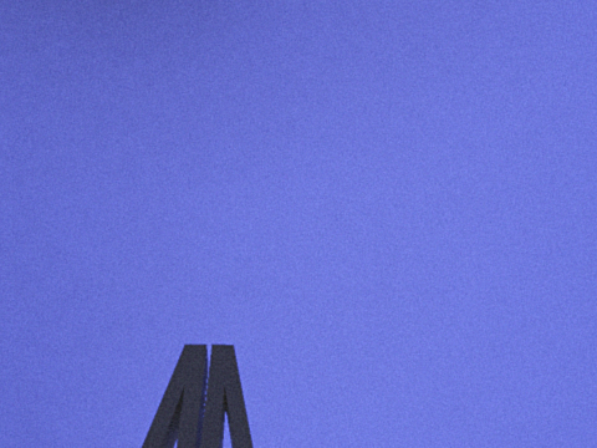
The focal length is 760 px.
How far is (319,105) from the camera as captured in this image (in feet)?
0.68

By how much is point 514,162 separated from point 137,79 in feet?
0.35

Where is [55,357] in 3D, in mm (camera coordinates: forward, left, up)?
(270, 88, -48)

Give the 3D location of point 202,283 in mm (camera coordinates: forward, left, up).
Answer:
(248, 32, -19)

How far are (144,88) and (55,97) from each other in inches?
0.98

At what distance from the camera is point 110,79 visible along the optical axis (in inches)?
7.86

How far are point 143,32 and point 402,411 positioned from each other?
0.577 feet

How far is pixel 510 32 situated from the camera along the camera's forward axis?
19.4cm

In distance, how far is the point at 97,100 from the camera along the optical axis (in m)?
0.20

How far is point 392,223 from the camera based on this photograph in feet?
0.77

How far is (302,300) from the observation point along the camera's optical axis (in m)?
0.25

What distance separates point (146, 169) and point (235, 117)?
0.03 m

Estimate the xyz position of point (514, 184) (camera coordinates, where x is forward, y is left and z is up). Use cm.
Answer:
(22.5, -6.3, 1.1)

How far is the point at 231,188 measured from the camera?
0.22 metres

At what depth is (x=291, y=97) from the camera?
0.20 metres

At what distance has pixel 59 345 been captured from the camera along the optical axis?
0.27m
